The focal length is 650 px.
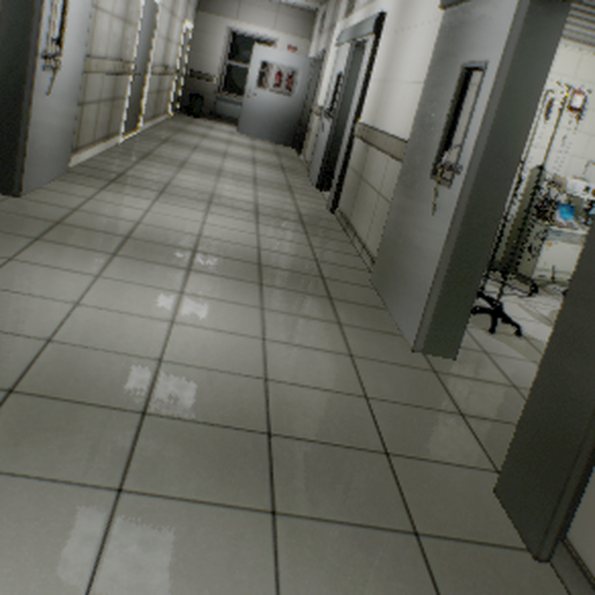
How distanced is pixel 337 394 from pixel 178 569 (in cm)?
144

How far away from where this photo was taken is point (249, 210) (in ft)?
22.7

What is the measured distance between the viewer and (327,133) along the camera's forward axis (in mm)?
9595

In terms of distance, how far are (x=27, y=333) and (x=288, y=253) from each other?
2.84 meters

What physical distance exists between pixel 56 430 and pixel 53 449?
115 mm

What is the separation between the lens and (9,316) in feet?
10.2

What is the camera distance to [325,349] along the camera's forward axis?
3.67 metres

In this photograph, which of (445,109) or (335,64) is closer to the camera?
(445,109)

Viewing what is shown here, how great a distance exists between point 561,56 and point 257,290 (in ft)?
14.0

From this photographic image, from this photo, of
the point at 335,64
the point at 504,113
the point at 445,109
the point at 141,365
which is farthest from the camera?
the point at 335,64

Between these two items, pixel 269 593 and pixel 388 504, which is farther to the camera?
pixel 388 504

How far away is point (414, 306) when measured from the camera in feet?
13.3

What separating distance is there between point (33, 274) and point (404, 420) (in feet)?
7.26

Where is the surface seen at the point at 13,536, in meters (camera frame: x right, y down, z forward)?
(-0.77, 0.65, 1.82)

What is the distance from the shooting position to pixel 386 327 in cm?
429

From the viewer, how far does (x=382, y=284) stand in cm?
491

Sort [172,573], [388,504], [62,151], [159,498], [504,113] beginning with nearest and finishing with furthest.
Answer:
[172,573]
[159,498]
[388,504]
[504,113]
[62,151]

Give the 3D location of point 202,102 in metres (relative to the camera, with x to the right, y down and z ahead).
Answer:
(-2.46, -5.14, 17.07)

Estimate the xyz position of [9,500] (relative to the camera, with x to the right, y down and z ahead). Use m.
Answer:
(-0.84, 0.59, 1.96)

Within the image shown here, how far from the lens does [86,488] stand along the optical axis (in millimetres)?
2086

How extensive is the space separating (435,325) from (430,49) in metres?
2.48

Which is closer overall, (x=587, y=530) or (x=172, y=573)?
(x=172, y=573)

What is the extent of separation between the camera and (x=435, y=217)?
400 cm
